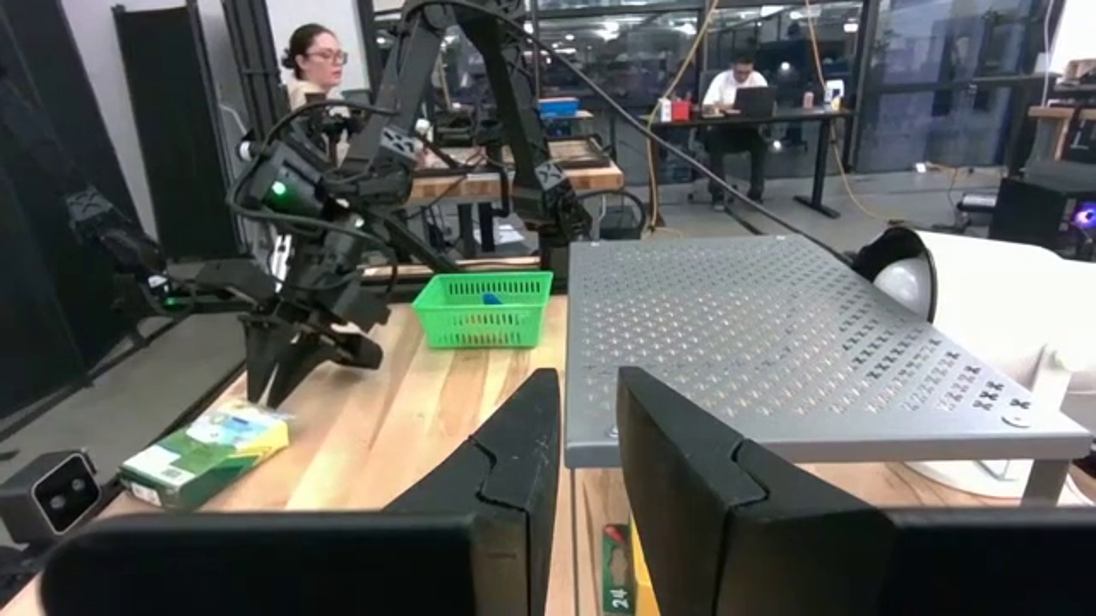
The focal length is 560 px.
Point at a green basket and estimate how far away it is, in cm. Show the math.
Pixel: (466, 324)
Endpoints: (417, 311), (543, 308)
Apparent span = √((543 − 417)² + (311 − 308)²) = 126 px
Actual span ≈ 14.1 cm
Depth = focal length × actual span ÷ apparent span = 560 × 14.1 ÷ 126 = 62.7 cm
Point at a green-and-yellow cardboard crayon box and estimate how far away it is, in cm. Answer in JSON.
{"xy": [202, 456], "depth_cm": 42.7}
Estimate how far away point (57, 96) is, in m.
2.48
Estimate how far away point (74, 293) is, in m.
2.50
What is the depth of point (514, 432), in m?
0.08
